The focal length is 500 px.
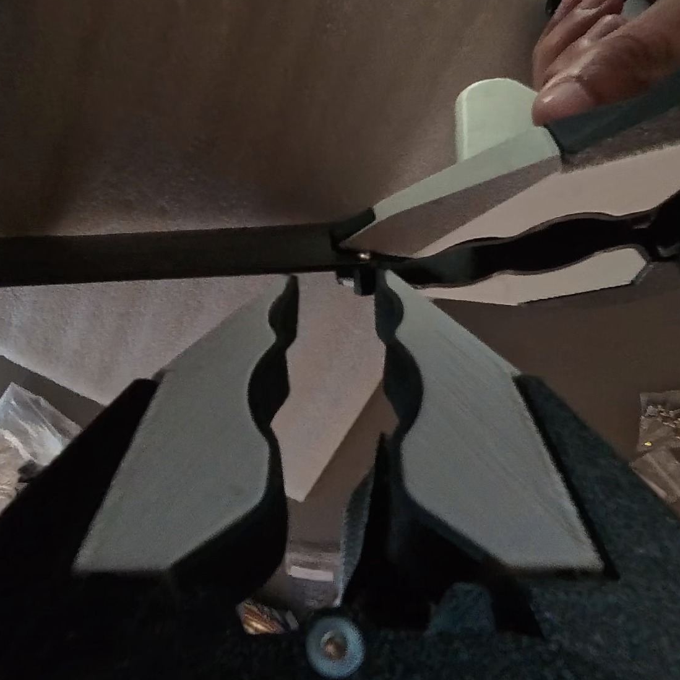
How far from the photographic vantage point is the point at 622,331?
0.274 meters

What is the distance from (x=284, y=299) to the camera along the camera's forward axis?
0.394 ft

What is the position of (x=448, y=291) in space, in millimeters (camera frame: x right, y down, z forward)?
(34, -16, 159)

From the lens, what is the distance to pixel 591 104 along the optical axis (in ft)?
0.444

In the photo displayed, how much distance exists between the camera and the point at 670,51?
0.136m

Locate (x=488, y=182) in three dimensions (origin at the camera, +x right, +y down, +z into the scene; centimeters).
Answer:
(3.9, -4.1, 12.9)

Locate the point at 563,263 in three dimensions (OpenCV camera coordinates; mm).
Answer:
(70, -24, 157)

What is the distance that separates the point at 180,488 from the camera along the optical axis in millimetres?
74

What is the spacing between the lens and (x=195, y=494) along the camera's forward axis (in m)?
0.073

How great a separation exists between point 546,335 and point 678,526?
0.223 m

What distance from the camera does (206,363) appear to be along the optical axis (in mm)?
98

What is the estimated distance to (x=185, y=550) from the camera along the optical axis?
65 mm

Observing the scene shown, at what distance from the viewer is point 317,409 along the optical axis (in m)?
0.309
